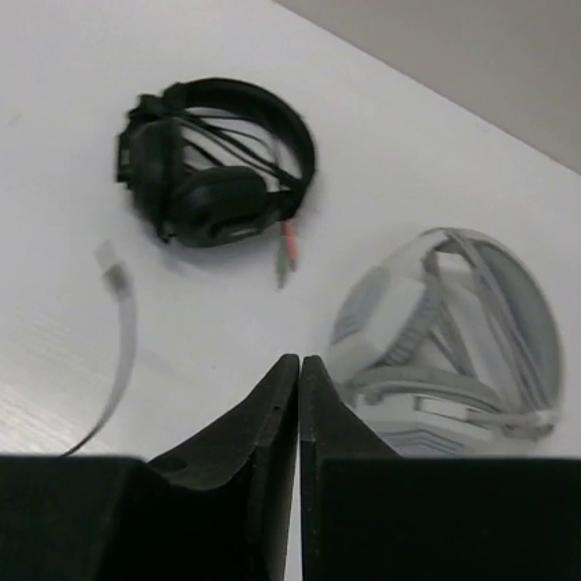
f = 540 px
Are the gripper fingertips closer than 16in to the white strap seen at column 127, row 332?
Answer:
yes
